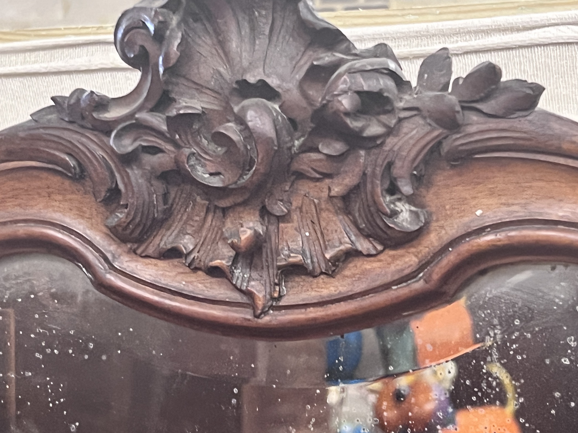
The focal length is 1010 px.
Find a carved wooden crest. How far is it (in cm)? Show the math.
Location: (262, 127)
Endpoints: (37, 119), (530, 112)
Apparent size = sqrt((530 - 37)**2 + (119 - 112)**2) = 493 px
Physical size ~ 41.0 cm
Depth = focal length * physical size / apparent size = 1010 * 41.0 / 493 = 84.0 cm
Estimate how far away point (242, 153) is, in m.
0.82
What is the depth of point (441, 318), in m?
0.81
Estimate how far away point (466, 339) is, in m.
0.81
